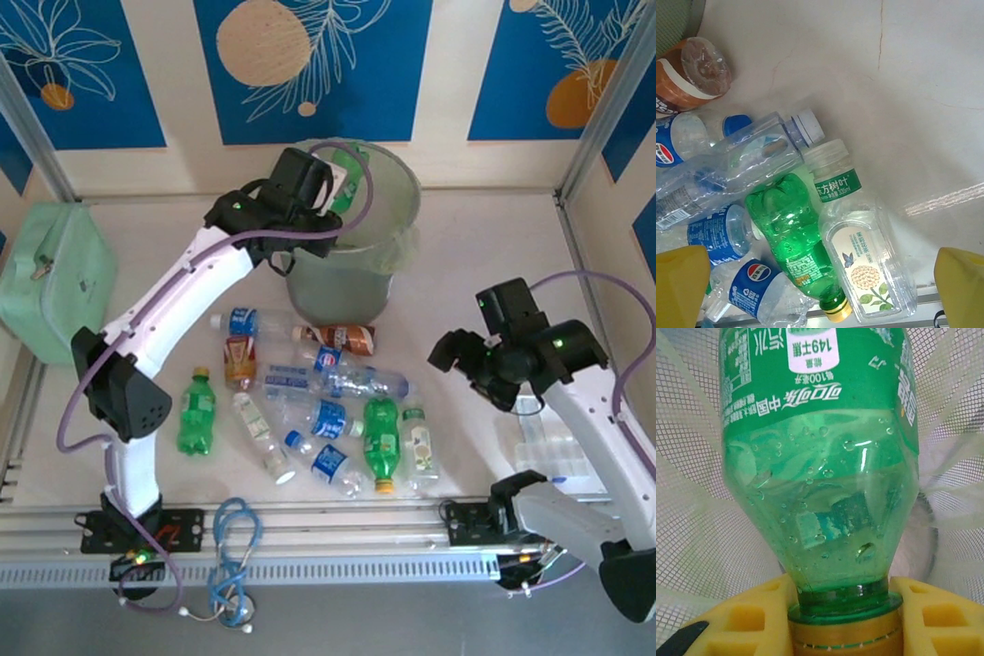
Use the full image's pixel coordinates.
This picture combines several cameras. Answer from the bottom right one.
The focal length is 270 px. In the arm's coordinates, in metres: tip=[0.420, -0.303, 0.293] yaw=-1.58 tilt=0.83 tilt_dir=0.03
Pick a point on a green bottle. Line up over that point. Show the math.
Green bottle: at (823, 464)
Going straight down, the gripper lands at: (848, 591)
Offset right in the picture ≈ -0.003 m
Offset up in the picture ≈ 0.027 m
Picture right, in the arm's axes = (cos(yaw), sin(yaw)) = (cos(-1.58), sin(-1.58)) = (-0.009, -1.000)
Picture up, in the arm's axes = (-sin(yaw), cos(yaw)) = (1.000, -0.009)
Move = offset right * picture right + offset up * picture up = -0.003 * (-0.009, -1.000) + 0.027 * (1.000, -0.009) = (0.027, 0.003) m
New position = tip + move = (0.420, -0.303) + (0.027, 0.003) = (0.447, -0.300) m
Distance to move = sqrt(0.027^2 + 0.003^2) = 0.027 m
Lined up to begin with (within 0.02 m)? 0.027 >= 0.02, so no
